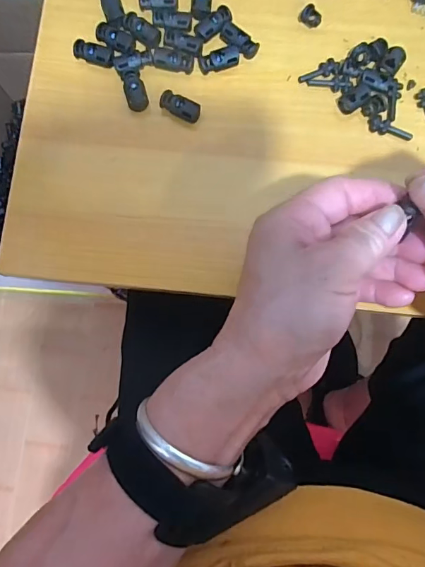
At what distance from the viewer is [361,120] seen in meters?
0.289

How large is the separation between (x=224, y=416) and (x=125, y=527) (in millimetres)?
66

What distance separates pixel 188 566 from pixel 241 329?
15.6 cm

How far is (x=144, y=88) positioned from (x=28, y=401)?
2.176 feet

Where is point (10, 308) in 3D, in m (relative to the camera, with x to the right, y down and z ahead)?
(-0.371, 0.046, 0.775)

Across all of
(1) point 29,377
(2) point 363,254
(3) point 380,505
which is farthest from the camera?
(1) point 29,377

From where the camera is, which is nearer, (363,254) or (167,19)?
(363,254)

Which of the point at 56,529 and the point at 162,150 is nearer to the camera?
the point at 56,529

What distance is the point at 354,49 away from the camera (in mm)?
291

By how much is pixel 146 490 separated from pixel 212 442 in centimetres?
3.7

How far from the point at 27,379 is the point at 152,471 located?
66.8 centimetres

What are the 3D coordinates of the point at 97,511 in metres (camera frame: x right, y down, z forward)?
(-0.052, 0.103, 0.191)

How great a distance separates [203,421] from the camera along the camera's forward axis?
188 mm

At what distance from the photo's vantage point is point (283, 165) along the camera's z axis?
0.933 feet

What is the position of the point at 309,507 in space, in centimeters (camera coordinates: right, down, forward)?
(6.2, 14.2, 26.9)

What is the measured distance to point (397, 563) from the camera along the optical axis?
23.9 cm

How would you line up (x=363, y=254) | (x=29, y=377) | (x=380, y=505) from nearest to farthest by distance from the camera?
1. (x=363, y=254)
2. (x=380, y=505)
3. (x=29, y=377)

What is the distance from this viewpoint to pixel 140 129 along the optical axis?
0.293 metres

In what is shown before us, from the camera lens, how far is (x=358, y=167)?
285 mm

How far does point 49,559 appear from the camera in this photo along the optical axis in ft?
0.619

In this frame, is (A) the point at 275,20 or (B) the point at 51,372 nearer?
(A) the point at 275,20

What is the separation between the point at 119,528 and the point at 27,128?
9.91 inches

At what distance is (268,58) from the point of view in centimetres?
29.6
